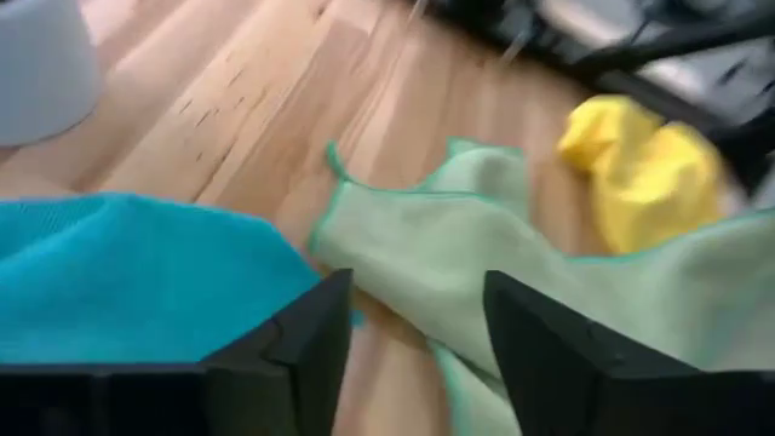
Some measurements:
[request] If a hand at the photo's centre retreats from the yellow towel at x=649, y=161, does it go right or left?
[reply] Left
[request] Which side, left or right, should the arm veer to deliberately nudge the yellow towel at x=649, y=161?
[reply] Right
